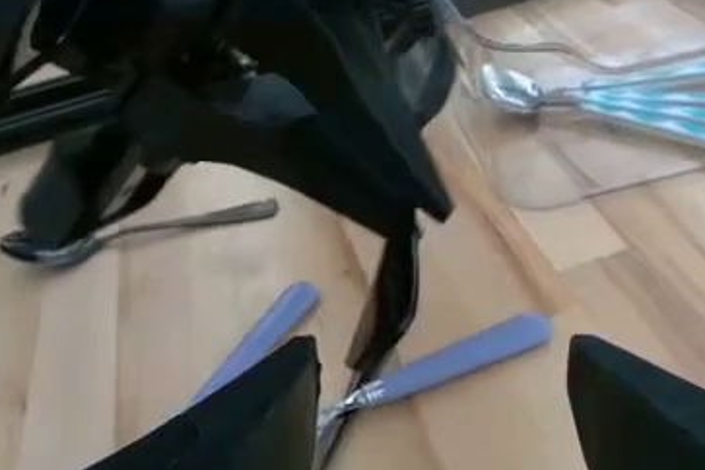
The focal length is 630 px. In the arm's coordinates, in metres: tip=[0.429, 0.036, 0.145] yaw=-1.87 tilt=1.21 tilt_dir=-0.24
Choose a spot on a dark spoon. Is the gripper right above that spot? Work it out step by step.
Dark spoon: pixel (136, 232)
Where the gripper would land: below the image
Gap right in the image: about -0.205 m
Gap up in the image: about 0.244 m
Image right, in the arm's axes = (cos(yaw), sin(yaw)) = (cos(-1.87), sin(-1.87)) = (-0.295, -0.956)
Image up, in the arm's axes = (-sin(yaw), cos(yaw)) = (0.956, -0.295)
Move = gap right * image right + gap up * image up = -0.205 * (-0.295, -0.956) + 0.244 * (0.956, -0.295) = (0.294, 0.124) m
Target = tip + move = (0.429, 0.036) + (0.294, 0.124) = (0.723, 0.160) m
Distance to move = sqrt(0.294^2 + 0.124^2) = 0.319 m
Lined up (within 0.02 m)? 0.319 >= 0.02, so no
